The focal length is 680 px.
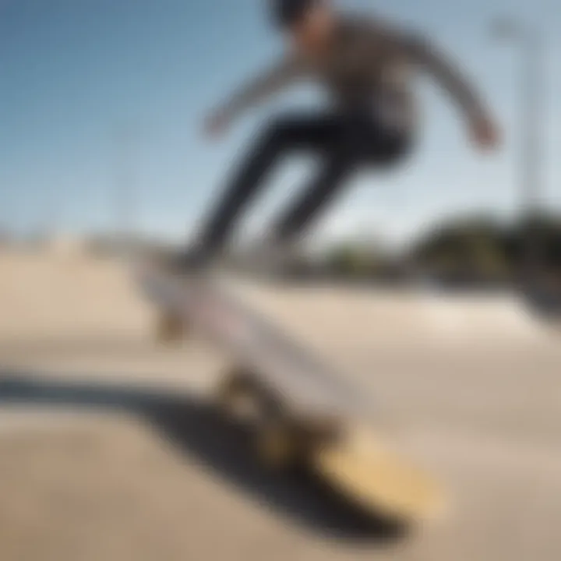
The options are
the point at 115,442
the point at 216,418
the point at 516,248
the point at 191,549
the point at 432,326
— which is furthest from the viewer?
the point at 516,248

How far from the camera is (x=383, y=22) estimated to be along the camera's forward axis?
91.6 inches

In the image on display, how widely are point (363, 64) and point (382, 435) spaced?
175 cm

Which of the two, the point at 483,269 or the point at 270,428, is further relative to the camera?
the point at 483,269

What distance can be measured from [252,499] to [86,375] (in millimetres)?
1779

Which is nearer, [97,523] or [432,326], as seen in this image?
[97,523]

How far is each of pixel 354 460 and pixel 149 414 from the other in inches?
34.7

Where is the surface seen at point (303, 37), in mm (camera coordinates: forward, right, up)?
(2242, 75, 795)

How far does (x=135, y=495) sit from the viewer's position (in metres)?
2.21

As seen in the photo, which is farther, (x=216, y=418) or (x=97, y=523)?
(x=216, y=418)

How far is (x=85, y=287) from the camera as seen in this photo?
784cm

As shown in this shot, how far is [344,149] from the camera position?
230 cm

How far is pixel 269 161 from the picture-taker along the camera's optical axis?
2.40m

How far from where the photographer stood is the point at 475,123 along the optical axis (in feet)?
7.80

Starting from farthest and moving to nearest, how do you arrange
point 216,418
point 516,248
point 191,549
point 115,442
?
1. point 516,248
2. point 216,418
3. point 115,442
4. point 191,549

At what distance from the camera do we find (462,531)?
237 centimetres

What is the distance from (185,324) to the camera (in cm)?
269

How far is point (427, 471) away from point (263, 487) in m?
0.86

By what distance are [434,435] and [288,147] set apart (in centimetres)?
187

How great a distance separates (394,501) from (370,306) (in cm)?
698

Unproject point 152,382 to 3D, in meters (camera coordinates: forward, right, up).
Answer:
(3.76, -0.70, -0.56)

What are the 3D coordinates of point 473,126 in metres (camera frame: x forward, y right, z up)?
(2.39, 0.67, 0.54)

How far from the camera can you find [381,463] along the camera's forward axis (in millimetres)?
2598
